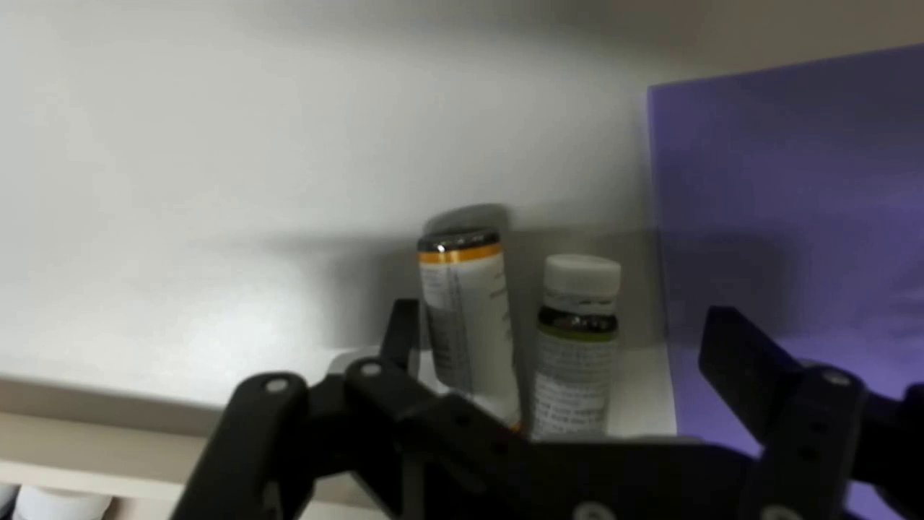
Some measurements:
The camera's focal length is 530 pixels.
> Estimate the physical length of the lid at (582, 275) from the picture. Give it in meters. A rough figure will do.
0.02 metres
